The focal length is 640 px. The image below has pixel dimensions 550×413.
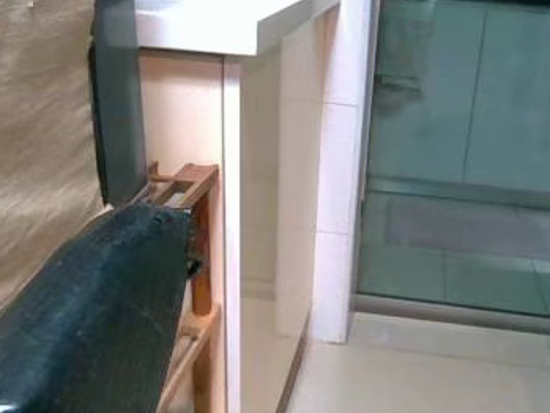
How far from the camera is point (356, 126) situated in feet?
3.71

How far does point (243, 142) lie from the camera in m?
0.70

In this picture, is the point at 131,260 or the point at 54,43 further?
the point at 54,43

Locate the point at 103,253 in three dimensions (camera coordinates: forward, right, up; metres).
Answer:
(0.079, -0.020, -0.005)

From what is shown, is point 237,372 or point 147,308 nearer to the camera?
point 147,308

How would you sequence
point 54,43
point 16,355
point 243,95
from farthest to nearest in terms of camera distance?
point 243,95 → point 54,43 → point 16,355

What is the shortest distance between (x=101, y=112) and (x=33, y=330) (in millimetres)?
430

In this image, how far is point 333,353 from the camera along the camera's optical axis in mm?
1300

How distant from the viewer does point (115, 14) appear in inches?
18.99

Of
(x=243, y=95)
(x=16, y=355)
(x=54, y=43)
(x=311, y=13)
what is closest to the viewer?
(x=16, y=355)

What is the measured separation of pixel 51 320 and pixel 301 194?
97.4 cm

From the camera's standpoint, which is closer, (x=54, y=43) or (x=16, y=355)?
(x=16, y=355)

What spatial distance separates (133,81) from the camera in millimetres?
529

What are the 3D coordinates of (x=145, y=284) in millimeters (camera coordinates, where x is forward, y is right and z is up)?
(85, -16, -10)

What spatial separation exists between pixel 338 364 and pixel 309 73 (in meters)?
0.60

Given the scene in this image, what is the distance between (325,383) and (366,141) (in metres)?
0.47

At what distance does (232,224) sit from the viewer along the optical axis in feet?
2.40

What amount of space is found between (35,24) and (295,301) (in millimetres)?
800

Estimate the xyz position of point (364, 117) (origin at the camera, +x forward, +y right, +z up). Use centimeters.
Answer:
(114.1, 16.6, 16.3)

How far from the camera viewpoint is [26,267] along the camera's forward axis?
1.337ft

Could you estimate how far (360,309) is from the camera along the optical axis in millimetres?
1426

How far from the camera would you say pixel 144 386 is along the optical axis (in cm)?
8.6

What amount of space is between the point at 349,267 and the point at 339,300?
75mm
